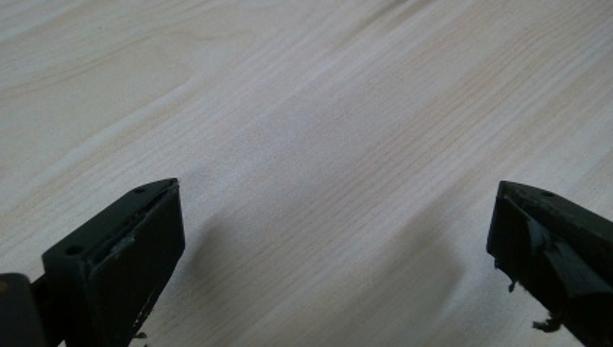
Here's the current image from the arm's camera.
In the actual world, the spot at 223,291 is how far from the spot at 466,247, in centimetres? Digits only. 8.4
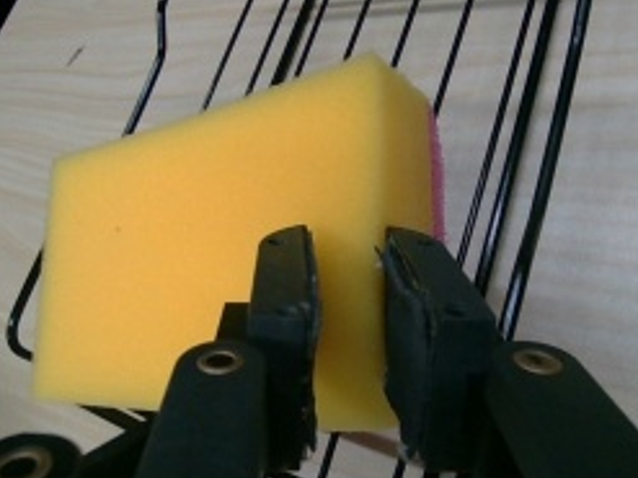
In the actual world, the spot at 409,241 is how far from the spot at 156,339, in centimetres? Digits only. 7.3
